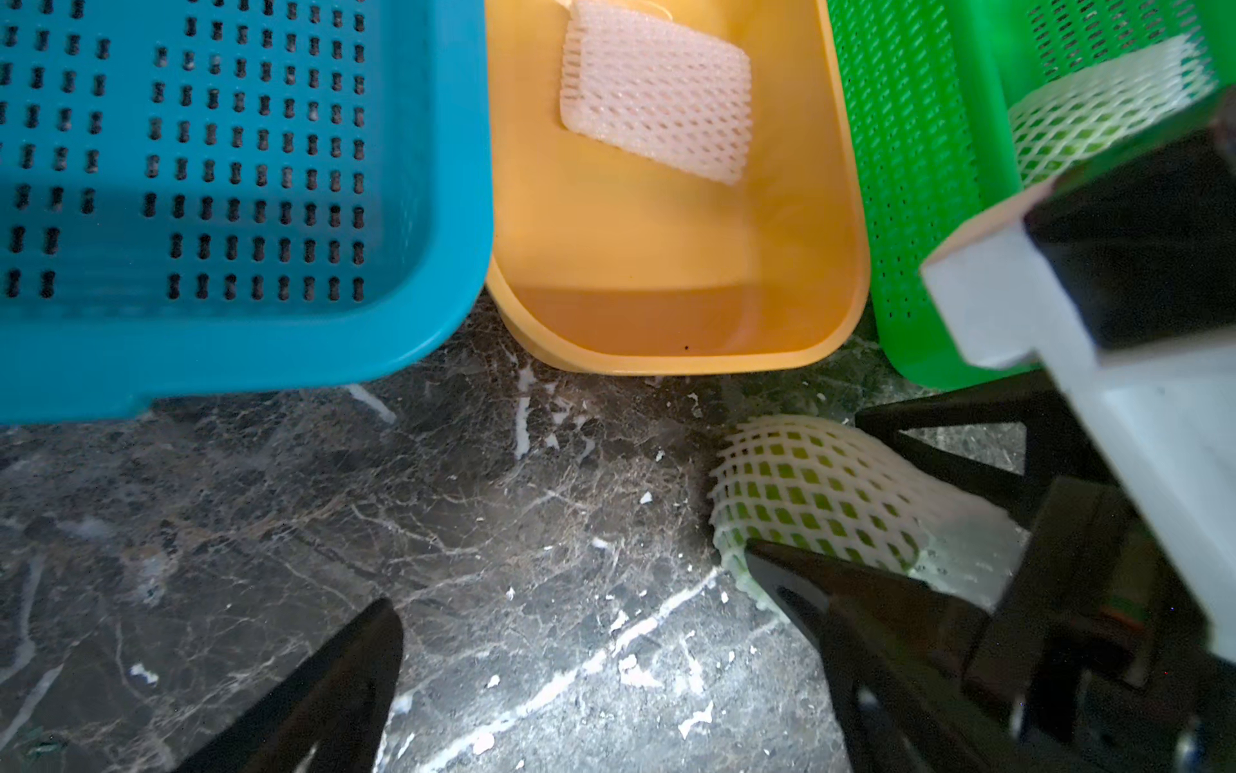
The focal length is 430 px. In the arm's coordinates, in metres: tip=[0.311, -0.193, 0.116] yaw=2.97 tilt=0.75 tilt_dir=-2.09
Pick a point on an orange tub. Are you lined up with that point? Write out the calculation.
Orange tub: at (667, 254)
Where the gripper would land if it went straight down: (537, 552)
Offset right in the picture ≈ 0.063 m
Offset up in the picture ≈ 0.137 m
Picture right, in the arm's axes = (cos(yaw), sin(yaw)) = (cos(2.97), sin(2.97)) = (-0.985, 0.171)
Picture up, in the arm's axes = (-sin(yaw), cos(yaw)) = (-0.171, -0.985)
Move = offset right × picture right + offset up × picture up = 0.063 × (-0.985, 0.171) + 0.137 × (-0.171, -0.985) = (-0.085, -0.124) m
Goal = tip + move = (0.311, -0.193) + (-0.085, -0.124) = (0.226, -0.317) m
Distance to move = √((-0.085)² + (-0.124)²) = 0.150 m
Lined up (within 0.02 m)? 0.150 ≥ 0.02, so no
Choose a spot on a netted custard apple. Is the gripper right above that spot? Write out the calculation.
Netted custard apple: at (802, 481)
Where the gripper would land if it went straight down: (537, 552)
Offset right in the picture ≈ 0.098 m
Offset up in the picture ≈ 0.028 m
Picture right, in the arm's axes = (cos(yaw), sin(yaw)) = (cos(2.97), sin(2.97)) = (-0.985, 0.171)
Picture up, in the arm's axes = (-sin(yaw), cos(yaw)) = (-0.171, -0.985)
Move = offset right × picture right + offset up × picture up = 0.098 × (-0.985, 0.171) + 0.028 × (-0.171, -0.985) = (-0.101, -0.011) m
Goal = tip + move = (0.311, -0.193) + (-0.101, -0.011) = (0.210, -0.204) m
Distance to move = √((-0.101)² + (-0.011)²) = 0.102 m
Lined up (within 0.02 m)? 0.102 ≥ 0.02, so no
